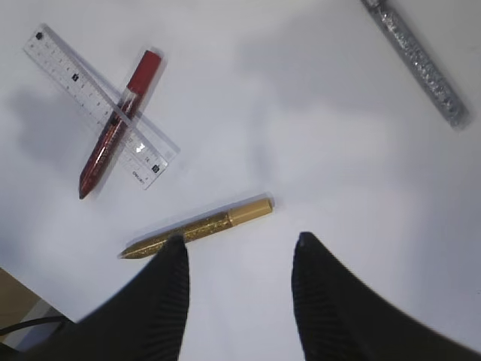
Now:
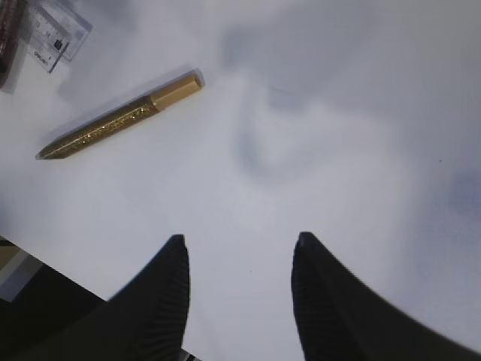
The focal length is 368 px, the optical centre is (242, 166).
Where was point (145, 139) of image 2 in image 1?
[216, 246]
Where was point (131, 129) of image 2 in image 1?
[204, 237]
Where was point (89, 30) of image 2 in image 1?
[177, 152]
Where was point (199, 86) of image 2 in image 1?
[271, 209]
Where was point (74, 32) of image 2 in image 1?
[164, 152]
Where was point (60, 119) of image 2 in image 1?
[141, 222]
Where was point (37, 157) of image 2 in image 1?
[119, 256]
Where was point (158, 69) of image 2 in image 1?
[235, 189]
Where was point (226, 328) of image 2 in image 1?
out of view
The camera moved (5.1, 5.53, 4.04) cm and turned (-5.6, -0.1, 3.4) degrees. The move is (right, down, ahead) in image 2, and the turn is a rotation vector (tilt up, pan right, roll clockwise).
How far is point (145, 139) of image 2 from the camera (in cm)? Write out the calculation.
Same point in image 1: (216, 246)
Lens distortion: small
With the camera's turn undone = (216, 246) rotated by (5.6, 0.1, -3.4) degrees = (221, 210)
Shift in x = 221 - 145 = 76 px
Pixels from centre = 221 - 242 = -21 px
Depth = (focal length × move right - pixels from centre × move ahead) / shift = (368 × 5.1 - (-21) × 4.04) / 76 = (1876.8 - (-84.84)) / 76 = 1961.64 / 76 = 25.8 cm
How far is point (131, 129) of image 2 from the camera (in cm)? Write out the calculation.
Same point in image 1: (204, 237)
Lens distortion: small
With the camera's turn undone = (204, 237) rotated by (5.6, 0.1, -3.4) degrees = (208, 202)
Shift in x = 208 - 131 = 77 px
Pixels from centre = 208 - 242 = -34 px
Depth = (focal length × move right - pixels from centre × move ahead) / shift = (368 × 5.1 - (-34) × 4.04) / 77 = (1876.8 - (-137.36)) / 77 = 2014.16 / 77 = 26.2 cm
